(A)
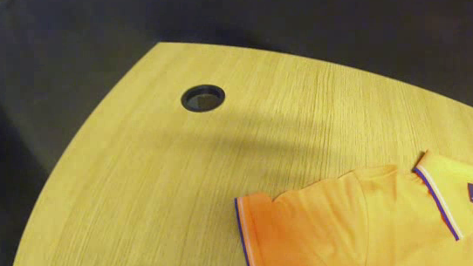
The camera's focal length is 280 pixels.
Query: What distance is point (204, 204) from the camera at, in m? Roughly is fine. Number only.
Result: 0.24
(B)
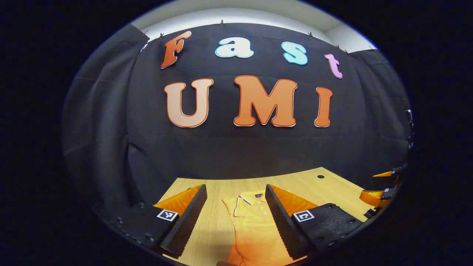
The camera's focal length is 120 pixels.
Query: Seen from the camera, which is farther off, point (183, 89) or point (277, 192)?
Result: point (183, 89)
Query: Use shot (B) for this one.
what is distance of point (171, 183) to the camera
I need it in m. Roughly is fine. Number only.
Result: 0.67
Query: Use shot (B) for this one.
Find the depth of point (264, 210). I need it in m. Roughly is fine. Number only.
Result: 0.41
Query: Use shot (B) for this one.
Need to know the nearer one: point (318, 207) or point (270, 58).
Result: point (318, 207)
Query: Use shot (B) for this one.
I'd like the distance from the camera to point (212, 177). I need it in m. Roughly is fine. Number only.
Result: 0.71
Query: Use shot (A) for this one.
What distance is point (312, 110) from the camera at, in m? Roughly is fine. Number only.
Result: 0.34
